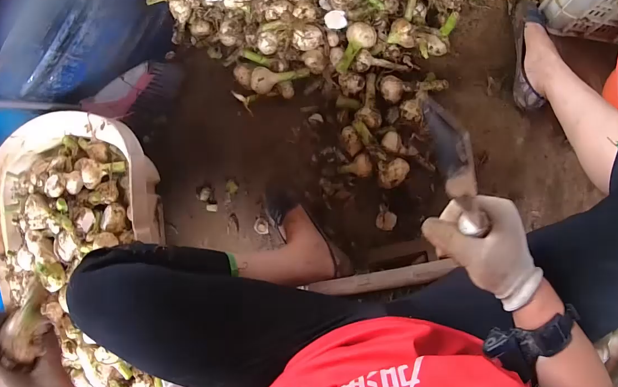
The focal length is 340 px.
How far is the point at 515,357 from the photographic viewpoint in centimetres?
26.3

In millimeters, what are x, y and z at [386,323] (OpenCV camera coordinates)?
(84, 140, 344)

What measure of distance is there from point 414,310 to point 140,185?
0.459 m

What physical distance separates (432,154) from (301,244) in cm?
31.0

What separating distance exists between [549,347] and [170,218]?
2.619ft

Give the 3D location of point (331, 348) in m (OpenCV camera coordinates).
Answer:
(0.025, 0.169, 0.344)

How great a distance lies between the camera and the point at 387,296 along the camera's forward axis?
0.505m

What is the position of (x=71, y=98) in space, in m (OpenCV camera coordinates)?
(-0.516, -0.211, 0.586)

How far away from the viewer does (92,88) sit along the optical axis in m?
0.607

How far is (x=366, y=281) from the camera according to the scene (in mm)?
501

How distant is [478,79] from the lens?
0.609 m

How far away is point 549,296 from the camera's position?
0.250 metres

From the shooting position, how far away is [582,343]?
23.0 cm

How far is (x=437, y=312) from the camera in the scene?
1.458ft

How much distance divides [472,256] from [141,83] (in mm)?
732

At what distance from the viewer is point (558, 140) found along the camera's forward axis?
22.47 inches
